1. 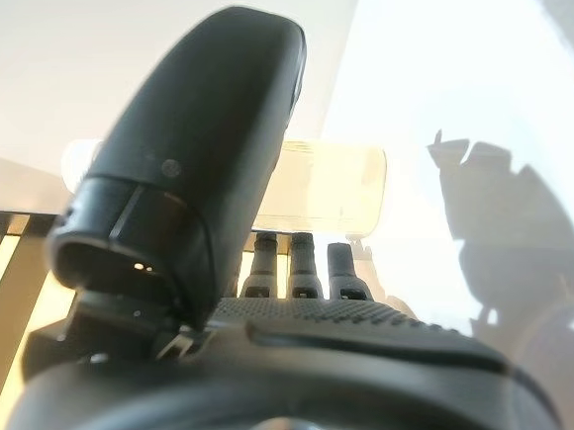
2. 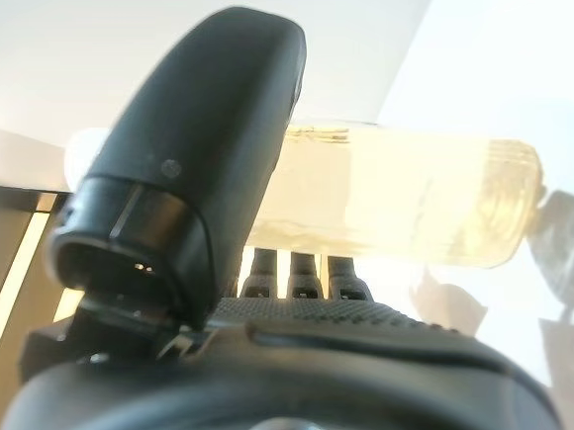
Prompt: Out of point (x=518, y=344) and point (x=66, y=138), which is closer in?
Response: Point (x=518, y=344)

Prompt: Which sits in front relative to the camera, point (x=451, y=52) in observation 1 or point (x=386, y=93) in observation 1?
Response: Point (x=451, y=52) in observation 1

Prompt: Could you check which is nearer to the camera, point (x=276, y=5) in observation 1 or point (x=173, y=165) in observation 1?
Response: Point (x=173, y=165) in observation 1

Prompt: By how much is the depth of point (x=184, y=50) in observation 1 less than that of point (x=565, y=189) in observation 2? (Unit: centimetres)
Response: 5.2cm

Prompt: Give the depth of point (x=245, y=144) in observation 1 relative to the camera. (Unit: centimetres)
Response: Around 6.0cm

